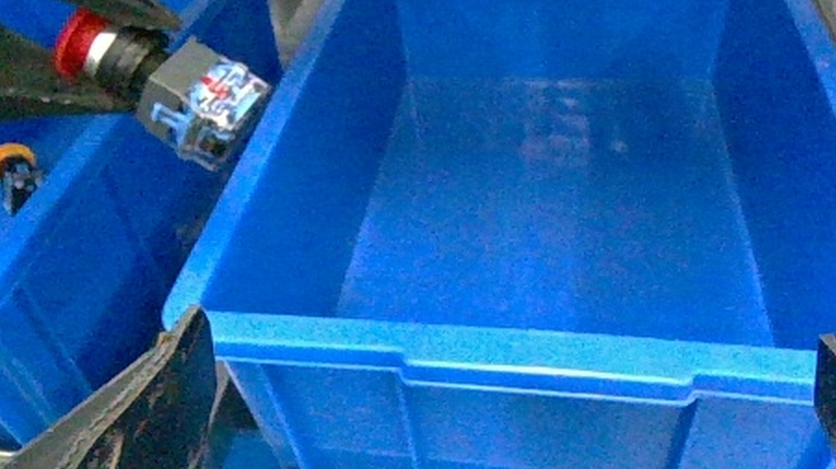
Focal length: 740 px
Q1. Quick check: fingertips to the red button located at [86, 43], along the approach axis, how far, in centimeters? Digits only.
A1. 19.1

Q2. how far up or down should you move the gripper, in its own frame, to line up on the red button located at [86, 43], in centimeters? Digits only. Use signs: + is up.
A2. -2.4

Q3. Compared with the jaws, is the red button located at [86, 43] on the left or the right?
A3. left

